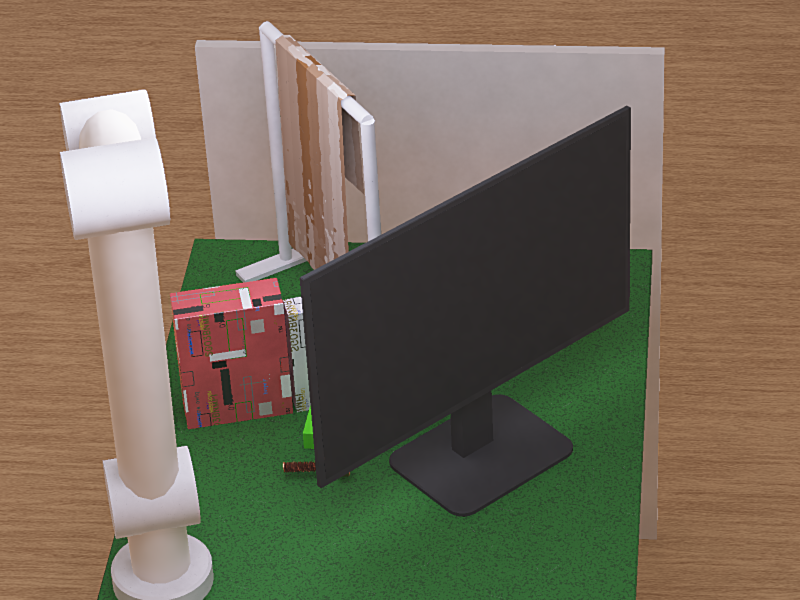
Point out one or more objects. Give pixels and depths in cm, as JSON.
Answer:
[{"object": "box", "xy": [232, 353], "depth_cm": 383.1}]

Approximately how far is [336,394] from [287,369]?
32.8cm

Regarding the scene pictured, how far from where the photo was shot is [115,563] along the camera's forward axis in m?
3.633

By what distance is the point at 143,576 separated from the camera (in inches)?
141.67

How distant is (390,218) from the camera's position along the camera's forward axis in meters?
4.448

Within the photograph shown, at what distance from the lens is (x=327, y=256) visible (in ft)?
13.111

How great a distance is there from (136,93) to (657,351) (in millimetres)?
1355

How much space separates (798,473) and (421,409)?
4.742 feet

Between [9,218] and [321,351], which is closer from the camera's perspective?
[321,351]

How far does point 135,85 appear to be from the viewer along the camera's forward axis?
6060 millimetres

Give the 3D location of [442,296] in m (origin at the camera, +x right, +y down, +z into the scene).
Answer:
(0.056, -0.005, 3.599)

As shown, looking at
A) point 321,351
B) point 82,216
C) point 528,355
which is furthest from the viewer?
point 528,355

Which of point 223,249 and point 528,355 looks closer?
point 528,355

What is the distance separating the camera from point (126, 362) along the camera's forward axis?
10.870 ft

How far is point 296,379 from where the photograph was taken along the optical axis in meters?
3.881

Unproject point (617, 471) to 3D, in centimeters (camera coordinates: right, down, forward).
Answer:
(30.1, 23.7, 378.6)

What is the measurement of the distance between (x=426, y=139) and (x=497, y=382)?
695 millimetres

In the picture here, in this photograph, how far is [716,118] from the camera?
5.852m
